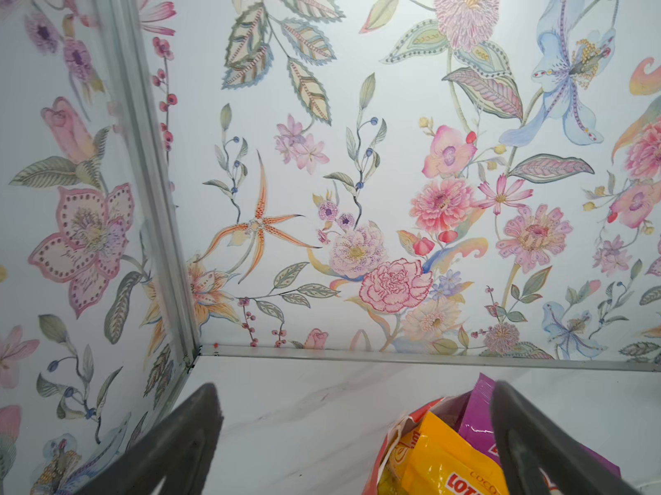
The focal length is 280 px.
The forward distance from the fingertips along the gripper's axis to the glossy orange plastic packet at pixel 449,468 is 2 in.
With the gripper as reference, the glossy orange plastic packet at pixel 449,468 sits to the right.
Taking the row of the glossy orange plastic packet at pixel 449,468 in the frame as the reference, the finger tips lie above it.
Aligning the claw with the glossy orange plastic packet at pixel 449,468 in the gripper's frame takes 3 in to the right and 6 in down.
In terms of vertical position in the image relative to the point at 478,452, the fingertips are further up.
